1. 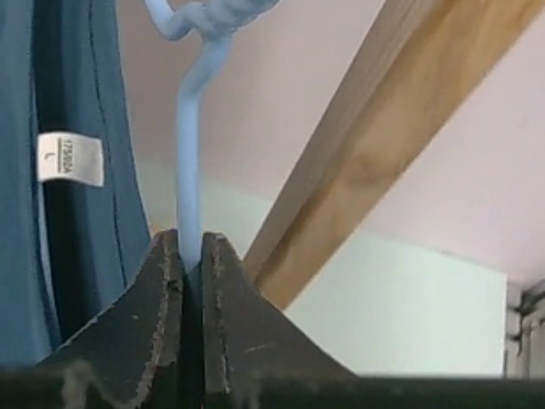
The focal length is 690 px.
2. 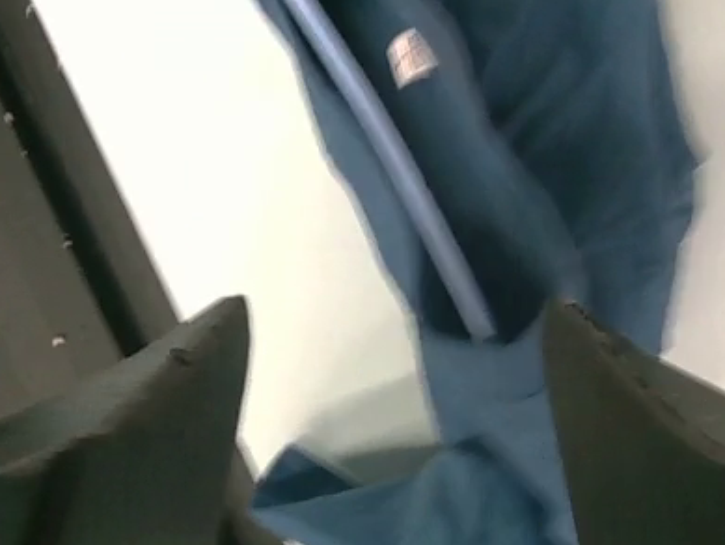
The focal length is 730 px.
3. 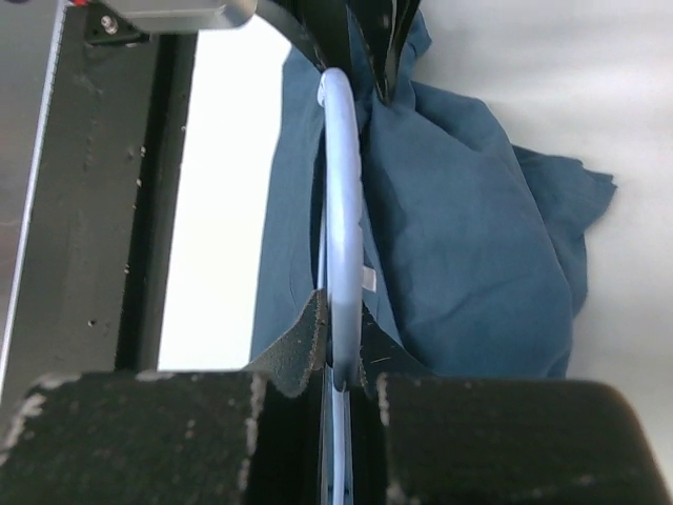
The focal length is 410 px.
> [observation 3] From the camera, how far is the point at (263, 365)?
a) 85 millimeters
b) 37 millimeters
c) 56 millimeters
a
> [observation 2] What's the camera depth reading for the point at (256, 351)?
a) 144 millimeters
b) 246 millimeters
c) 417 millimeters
c
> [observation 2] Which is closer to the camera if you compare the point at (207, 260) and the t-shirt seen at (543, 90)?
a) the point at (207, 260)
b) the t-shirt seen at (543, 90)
b
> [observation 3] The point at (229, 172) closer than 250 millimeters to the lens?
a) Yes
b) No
b
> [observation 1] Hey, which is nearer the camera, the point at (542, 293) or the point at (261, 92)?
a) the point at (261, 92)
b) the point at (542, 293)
a
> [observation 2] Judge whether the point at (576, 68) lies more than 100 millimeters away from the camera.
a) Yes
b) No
a
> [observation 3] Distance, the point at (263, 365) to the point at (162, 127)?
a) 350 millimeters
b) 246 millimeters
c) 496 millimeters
a
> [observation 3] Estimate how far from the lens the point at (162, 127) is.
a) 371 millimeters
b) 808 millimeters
a
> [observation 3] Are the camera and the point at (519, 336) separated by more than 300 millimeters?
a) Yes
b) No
b
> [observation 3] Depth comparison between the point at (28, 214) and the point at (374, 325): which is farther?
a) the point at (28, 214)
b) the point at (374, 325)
a
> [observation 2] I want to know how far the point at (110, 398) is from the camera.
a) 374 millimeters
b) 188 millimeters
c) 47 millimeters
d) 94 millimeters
d
